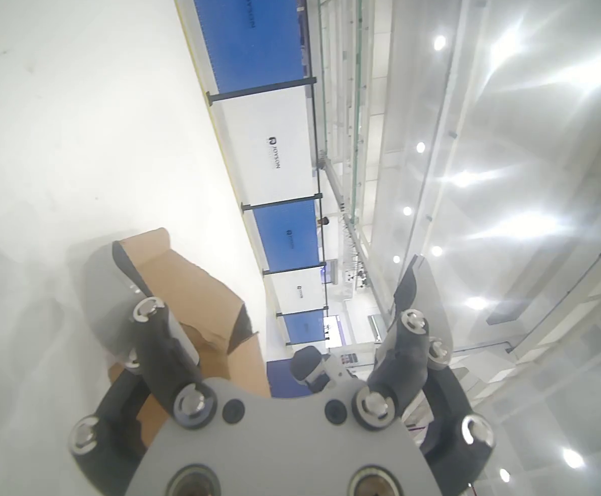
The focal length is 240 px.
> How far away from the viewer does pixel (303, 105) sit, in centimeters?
260.4 centimeters.
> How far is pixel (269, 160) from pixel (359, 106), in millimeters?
3186 millimeters.
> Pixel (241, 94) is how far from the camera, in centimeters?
254.3 centimeters.
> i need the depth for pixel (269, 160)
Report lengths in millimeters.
3007 millimeters.
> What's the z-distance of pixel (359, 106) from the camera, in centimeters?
501.7 centimeters.
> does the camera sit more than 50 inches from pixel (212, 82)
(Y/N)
Y.
